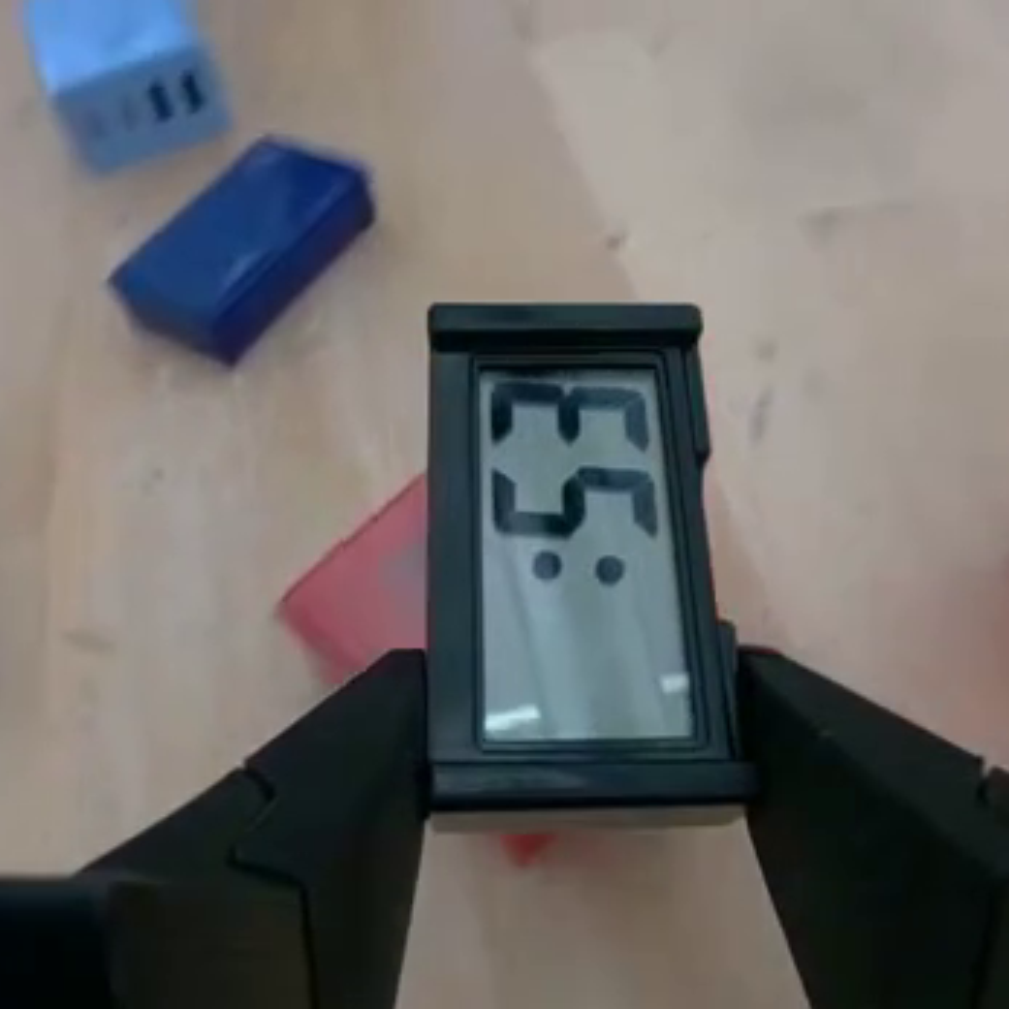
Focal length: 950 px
The true width of the black clock is 0.03 metres.
